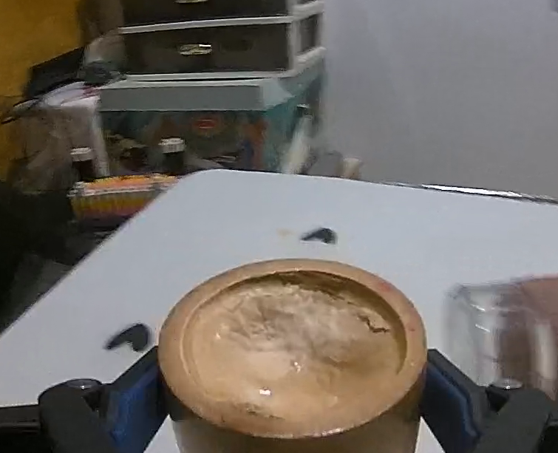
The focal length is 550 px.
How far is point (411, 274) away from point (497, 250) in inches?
2.91

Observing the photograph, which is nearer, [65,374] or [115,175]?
[65,374]

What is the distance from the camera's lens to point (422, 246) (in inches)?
15.86

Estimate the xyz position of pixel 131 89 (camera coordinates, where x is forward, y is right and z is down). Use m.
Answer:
(0.917, -0.257, -0.239)

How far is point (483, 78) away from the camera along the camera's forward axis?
985 mm

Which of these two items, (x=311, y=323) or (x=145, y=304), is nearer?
(x=311, y=323)

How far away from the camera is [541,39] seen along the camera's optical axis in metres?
0.904

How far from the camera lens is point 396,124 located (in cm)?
109.8

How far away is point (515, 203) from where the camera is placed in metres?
0.447

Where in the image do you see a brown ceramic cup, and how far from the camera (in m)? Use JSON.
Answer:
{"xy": [293, 379], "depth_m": 0.122}

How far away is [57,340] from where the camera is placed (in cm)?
33.9

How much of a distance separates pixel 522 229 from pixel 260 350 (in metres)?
0.346

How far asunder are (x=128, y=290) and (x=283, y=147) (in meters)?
0.588

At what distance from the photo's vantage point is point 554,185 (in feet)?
3.338

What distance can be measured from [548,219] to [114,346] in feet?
1.142

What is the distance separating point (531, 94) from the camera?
3.148 feet

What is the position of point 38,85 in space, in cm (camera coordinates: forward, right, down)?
(102.1, -49.0, -28.6)
